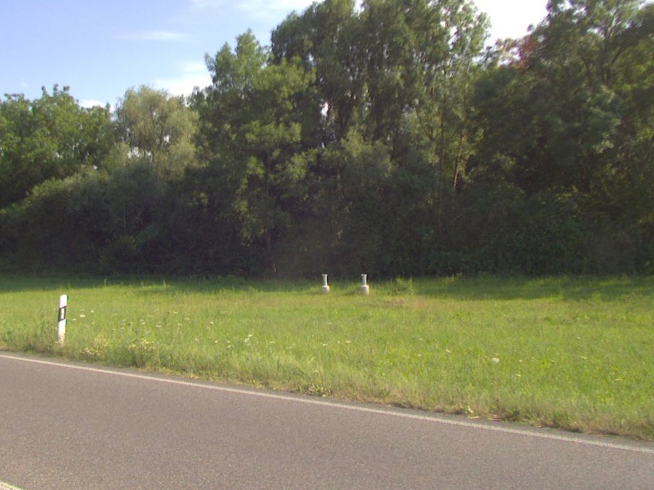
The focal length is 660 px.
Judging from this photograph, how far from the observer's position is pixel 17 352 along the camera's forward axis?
1128 cm

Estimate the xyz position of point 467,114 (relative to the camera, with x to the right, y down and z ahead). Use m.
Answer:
(7.59, -7.04, 38.53)

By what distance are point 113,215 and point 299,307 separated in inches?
1093

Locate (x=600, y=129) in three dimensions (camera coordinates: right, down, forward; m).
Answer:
(12.40, -5.20, 33.25)

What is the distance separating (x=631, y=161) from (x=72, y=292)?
30279 millimetres

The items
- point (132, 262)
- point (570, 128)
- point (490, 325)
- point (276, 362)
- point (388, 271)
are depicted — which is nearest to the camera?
point (276, 362)

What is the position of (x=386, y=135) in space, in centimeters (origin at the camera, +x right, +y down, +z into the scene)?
(386, -726, 4626)

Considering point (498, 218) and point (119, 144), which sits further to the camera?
point (119, 144)

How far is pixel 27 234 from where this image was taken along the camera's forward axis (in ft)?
172

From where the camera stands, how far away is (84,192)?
48.3 m

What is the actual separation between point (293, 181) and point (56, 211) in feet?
76.5

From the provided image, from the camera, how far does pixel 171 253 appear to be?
45.9 metres

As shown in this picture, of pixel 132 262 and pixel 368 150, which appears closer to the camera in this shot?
pixel 368 150

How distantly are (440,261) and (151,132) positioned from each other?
1387 inches

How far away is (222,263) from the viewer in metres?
43.1

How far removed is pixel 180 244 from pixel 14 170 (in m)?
28.3

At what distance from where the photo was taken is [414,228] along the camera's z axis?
127 ft

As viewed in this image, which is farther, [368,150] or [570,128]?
[368,150]

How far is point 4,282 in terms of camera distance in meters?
46.2

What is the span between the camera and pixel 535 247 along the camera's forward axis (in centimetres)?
3626

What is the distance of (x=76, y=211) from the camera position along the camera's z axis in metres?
46.9

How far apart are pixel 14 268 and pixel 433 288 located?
39.5 m

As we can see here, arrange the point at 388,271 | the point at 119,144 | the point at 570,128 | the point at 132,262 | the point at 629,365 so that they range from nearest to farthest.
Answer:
the point at 629,365 → the point at 570,128 → the point at 388,271 → the point at 132,262 → the point at 119,144
